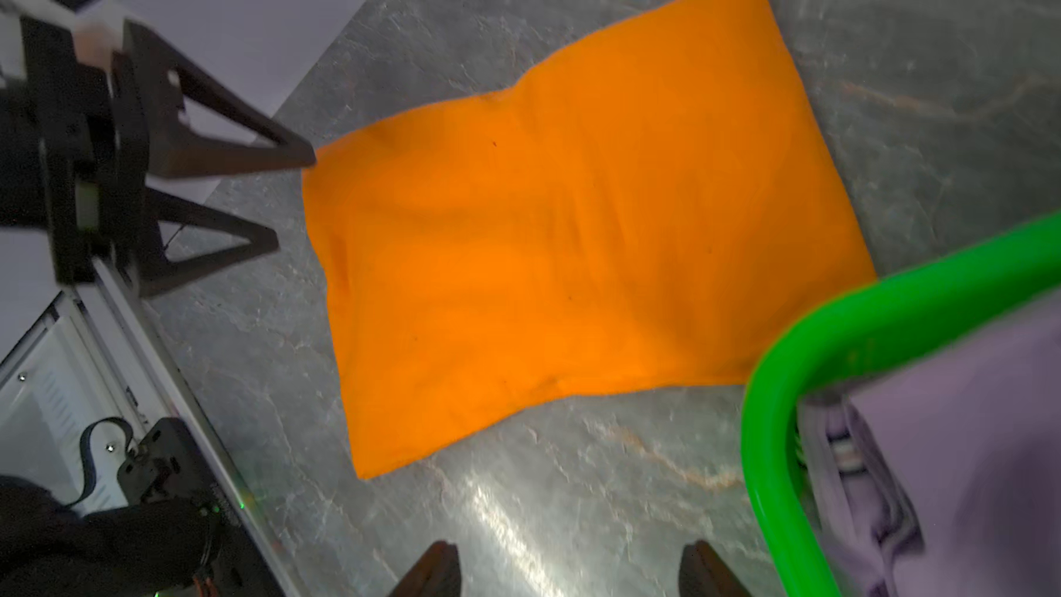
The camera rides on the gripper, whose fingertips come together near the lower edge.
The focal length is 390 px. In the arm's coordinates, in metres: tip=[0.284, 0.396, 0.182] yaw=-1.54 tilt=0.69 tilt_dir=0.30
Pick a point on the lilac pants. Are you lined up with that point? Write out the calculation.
Lilac pants: pixel (986, 486)
Going straight down, the gripper lands at: (618, 485)
Offset right in the picture ≈ 0.142 m
Offset up in the picture ≈ 0.014 m
Picture right, in the arm's axes = (cos(yaw), sin(yaw)) = (cos(-1.54), sin(-1.54)) = (0.031, -1.000)
Picture up, in the arm's axes = (-sin(yaw), cos(yaw)) = (1.000, 0.031)
Move = offset right × picture right + offset up × picture up = 0.142 × (0.031, -1.000) + 0.014 × (1.000, 0.031) = (0.018, -0.142) m
Target = tip + move = (0.284, 0.396) + (0.018, -0.142) = (0.302, 0.254) m
Length of the move = √(0.018² + (-0.142)²) = 0.143 m
Lined up (within 0.02 m)? 0.143 ≥ 0.02, so no
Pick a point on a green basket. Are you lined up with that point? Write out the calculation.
Green basket: pixel (786, 486)
Going straight down, the gripper lands at: (618, 485)
Offset right in the picture ≈ 0.071 m
Offset up in the picture ≈ 0.013 m
Picture right, in the arm's axes = (cos(yaw), sin(yaw)) = (cos(-1.54), sin(-1.54)) = (0.031, -1.000)
Picture up, in the arm's axes = (-sin(yaw), cos(yaw)) = (1.000, 0.031)
Move = offset right × picture right + offset up × picture up = 0.071 × (0.031, -1.000) + 0.013 × (1.000, 0.031) = (0.015, -0.071) m
Target = tip + move = (0.284, 0.396) + (0.015, -0.071) = (0.299, 0.325) m
Length of the move = √(0.015² + (-0.071)²) = 0.073 m
Lined up (within 0.02 m)? 0.073 ≥ 0.02, so no
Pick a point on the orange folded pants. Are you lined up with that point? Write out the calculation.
Orange folded pants: pixel (566, 243)
Going straight down, the gripper lands at: (618, 485)
Offset right in the picture ≈ -0.029 m
Offset up in the picture ≈ 0.148 m
Picture right, in the arm's axes = (cos(yaw), sin(yaw)) = (cos(-1.54), sin(-1.54)) = (0.031, -1.000)
Picture up, in the arm's axes = (-sin(yaw), cos(yaw)) = (1.000, 0.031)
Move = offset right × picture right + offset up × picture up = -0.029 × (0.031, -1.000) + 0.148 × (1.000, 0.031) = (0.147, 0.034) m
Target = tip + move = (0.284, 0.396) + (0.147, 0.034) = (0.431, 0.430) m
Length of the move = √(0.147² + 0.034²) = 0.151 m
Lined up (within 0.02 m)? 0.151 ≥ 0.02, so no
